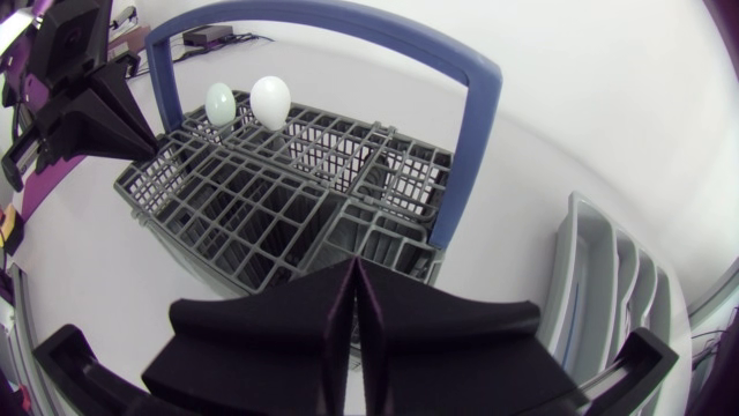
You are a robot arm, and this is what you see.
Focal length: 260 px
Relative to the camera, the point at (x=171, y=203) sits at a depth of 12.5 centimetres.
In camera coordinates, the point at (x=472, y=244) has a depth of 27.1 centimetres.
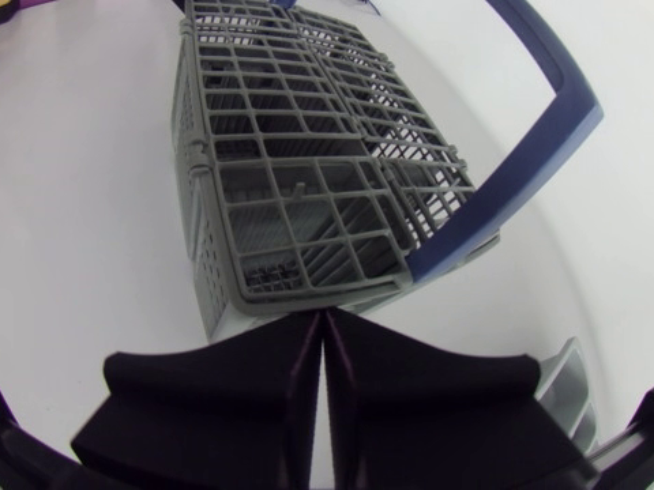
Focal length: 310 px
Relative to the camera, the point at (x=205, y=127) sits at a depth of 10.6 centimetres.
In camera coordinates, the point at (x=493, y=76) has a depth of 51.3 centimetres.
